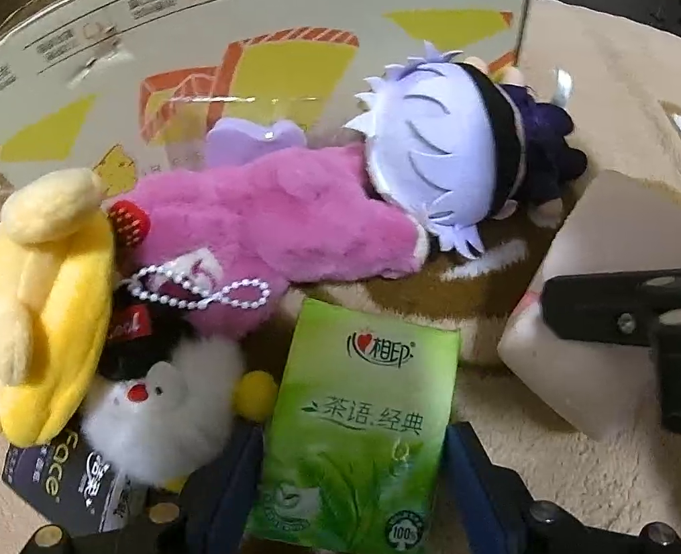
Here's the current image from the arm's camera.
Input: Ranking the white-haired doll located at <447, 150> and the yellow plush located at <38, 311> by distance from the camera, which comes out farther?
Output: the white-haired doll
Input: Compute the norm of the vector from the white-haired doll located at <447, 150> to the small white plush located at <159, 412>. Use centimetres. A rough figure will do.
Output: 13cm
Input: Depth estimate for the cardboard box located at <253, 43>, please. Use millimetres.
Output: 138mm
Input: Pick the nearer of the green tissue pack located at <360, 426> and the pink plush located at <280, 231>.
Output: the green tissue pack
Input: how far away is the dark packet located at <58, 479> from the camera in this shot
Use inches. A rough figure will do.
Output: 4in
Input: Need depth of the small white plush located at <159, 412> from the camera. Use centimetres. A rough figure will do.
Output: 11cm
